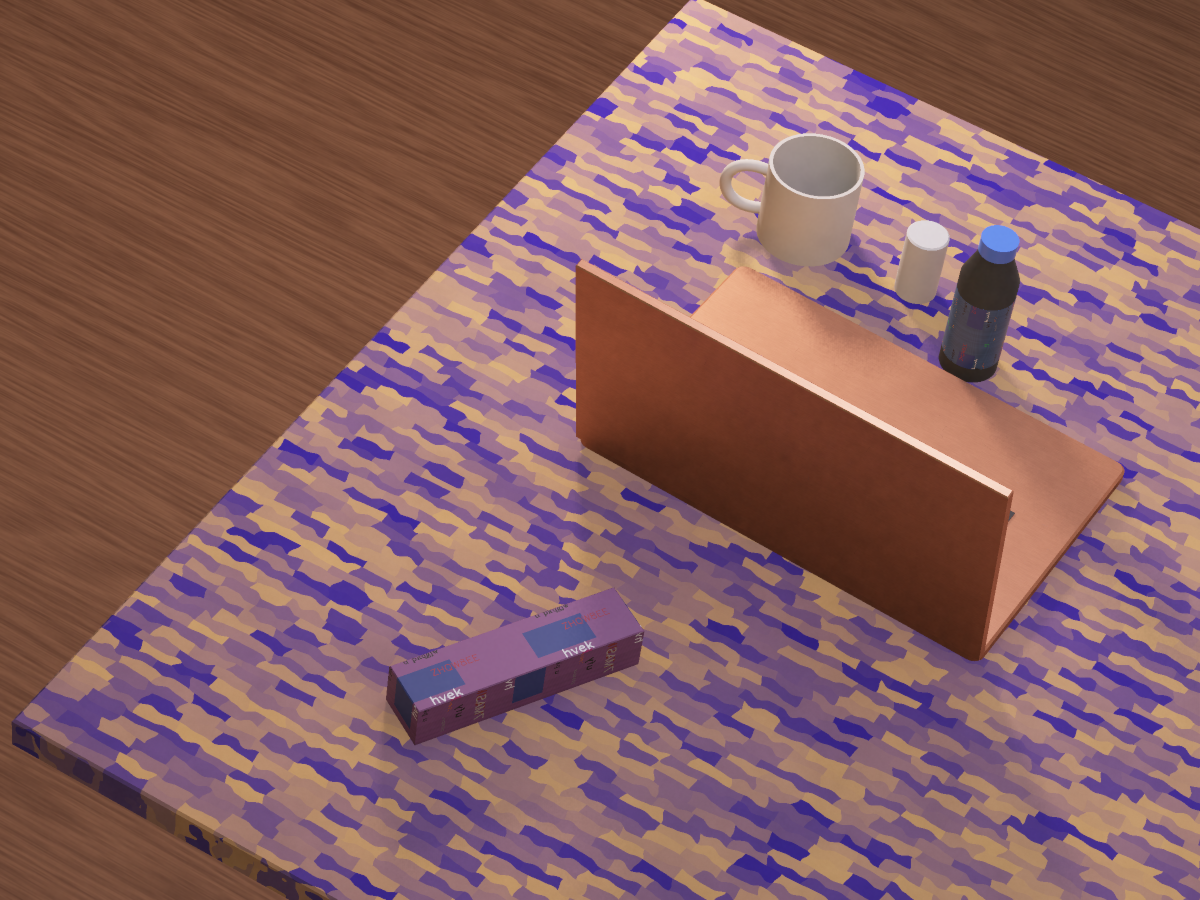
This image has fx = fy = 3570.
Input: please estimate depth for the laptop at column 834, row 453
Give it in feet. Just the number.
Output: 8.3
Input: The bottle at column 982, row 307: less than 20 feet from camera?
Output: yes
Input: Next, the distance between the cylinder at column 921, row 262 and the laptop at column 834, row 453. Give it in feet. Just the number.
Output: 1.2
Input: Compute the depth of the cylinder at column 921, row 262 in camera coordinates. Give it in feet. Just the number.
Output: 9.4
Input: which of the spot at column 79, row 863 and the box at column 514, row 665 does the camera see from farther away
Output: spot at column 79, row 863
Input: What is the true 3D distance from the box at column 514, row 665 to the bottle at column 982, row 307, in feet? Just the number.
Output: 1.7
